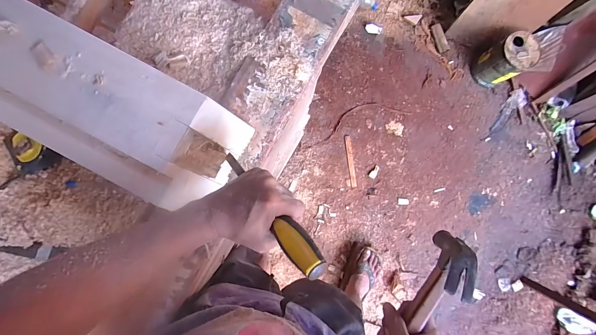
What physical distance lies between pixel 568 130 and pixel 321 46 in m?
1.653

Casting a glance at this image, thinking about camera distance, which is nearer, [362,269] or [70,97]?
[70,97]

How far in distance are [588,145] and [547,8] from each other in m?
0.770

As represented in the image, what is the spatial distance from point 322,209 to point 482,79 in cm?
102.6

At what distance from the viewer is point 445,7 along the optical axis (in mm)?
1496

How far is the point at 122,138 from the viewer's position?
0.392 m

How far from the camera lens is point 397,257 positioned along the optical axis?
4.256ft

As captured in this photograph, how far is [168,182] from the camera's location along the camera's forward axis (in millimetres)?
406

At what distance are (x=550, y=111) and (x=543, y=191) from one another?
410mm

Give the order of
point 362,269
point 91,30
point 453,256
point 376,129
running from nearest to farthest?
point 453,256 < point 91,30 < point 362,269 < point 376,129

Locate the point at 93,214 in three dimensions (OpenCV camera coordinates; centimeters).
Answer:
(-34.1, 7.8, 46.3)

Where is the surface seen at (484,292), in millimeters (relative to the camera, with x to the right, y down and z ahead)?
(890, 598, 1329)

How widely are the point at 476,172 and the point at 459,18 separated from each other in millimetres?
748

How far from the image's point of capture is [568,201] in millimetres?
1430

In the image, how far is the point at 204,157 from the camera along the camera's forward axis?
0.449 metres

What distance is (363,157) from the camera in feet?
4.378

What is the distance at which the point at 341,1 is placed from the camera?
0.508m

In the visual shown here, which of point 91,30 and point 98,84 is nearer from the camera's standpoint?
point 98,84

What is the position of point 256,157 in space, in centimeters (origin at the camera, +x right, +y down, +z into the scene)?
(-7.1, -1.8, 47.5)

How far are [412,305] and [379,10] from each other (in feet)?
4.800

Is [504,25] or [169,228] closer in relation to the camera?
[169,228]

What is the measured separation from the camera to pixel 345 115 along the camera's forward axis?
1.349 meters

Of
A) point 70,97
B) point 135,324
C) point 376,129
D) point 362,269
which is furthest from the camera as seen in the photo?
point 376,129
